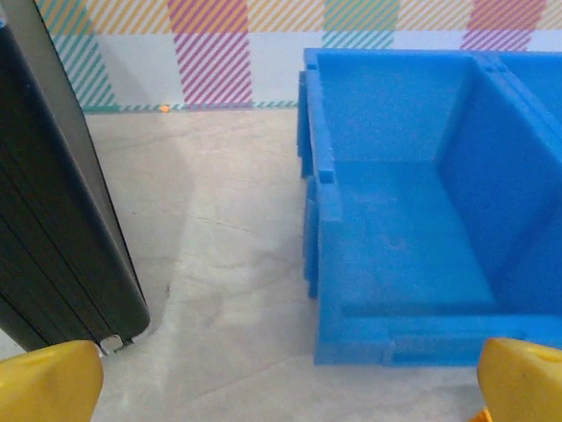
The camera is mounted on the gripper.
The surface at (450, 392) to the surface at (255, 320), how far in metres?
0.134

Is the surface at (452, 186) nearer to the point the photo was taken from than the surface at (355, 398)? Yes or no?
No.

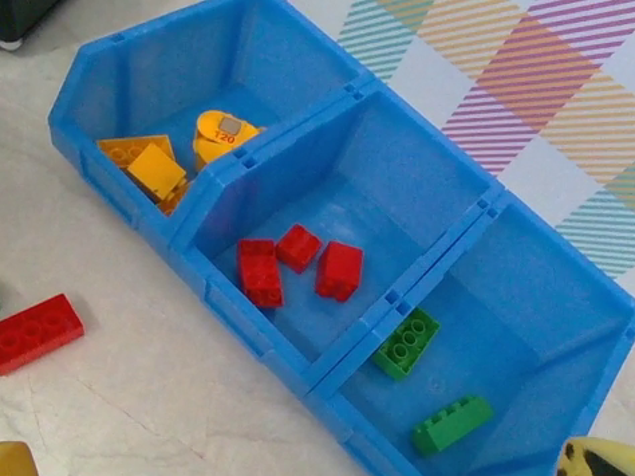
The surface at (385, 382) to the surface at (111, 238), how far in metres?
0.266

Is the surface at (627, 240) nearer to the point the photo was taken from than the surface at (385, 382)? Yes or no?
No.

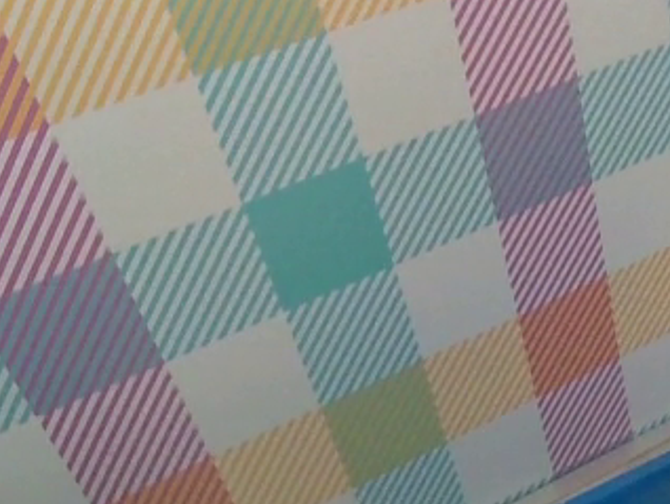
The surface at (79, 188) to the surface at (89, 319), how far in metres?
0.088

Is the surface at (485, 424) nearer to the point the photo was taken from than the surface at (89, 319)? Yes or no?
No.

